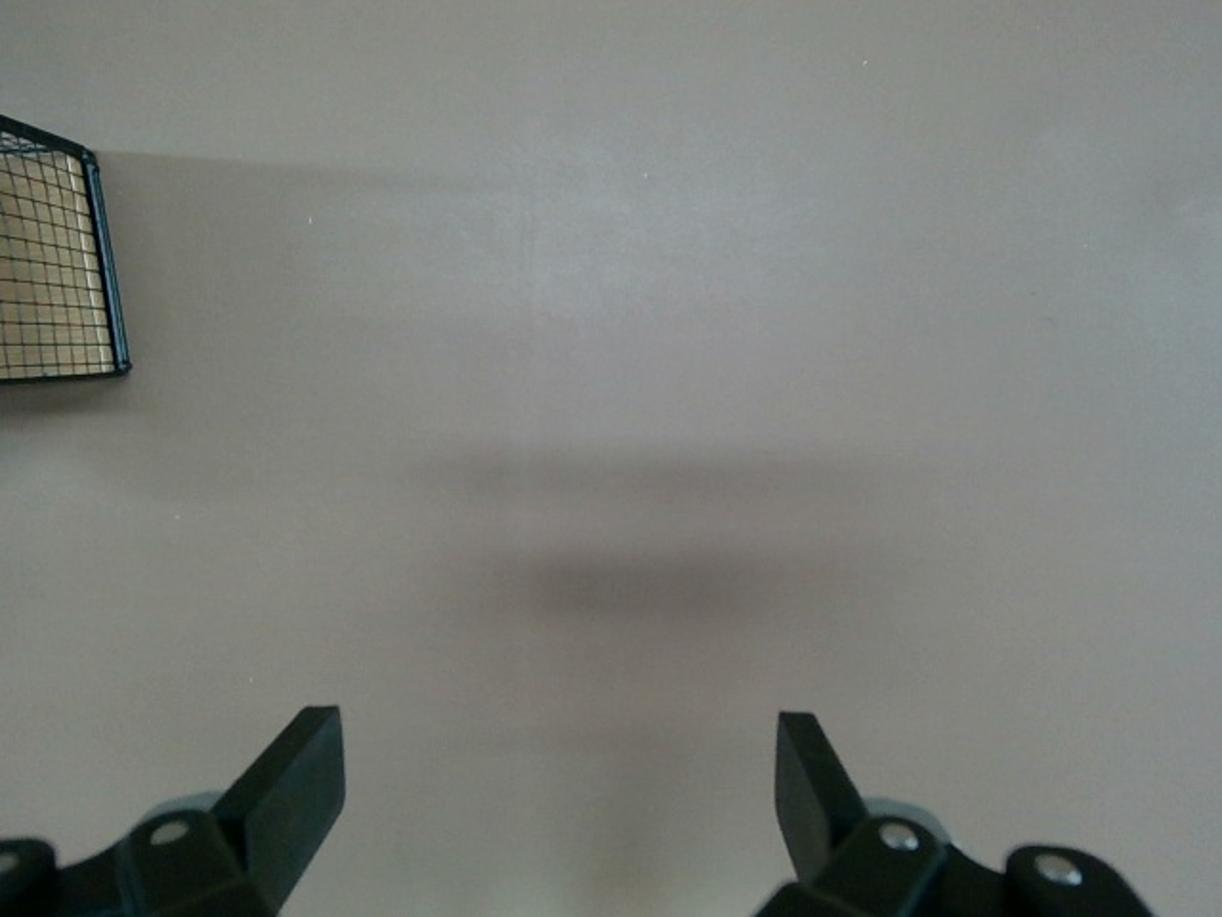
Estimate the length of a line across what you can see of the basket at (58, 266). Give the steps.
Actual size ≈ 15.9 cm
Opposite edges: (65, 140), (65, 377)
Size in the image = 377 − 140 = 237 px
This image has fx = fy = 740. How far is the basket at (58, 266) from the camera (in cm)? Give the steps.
Depth = focal length × actual size ÷ size in the image = 740 × 15.9 ÷ 237 = 49.6 cm
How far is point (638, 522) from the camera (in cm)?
55.2
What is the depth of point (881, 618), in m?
0.564
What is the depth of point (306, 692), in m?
0.583
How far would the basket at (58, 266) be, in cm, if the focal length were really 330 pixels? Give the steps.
Depth = focal length × actual size ÷ size in the image = 330 × 15.9 ÷ 237 = 22.1 cm
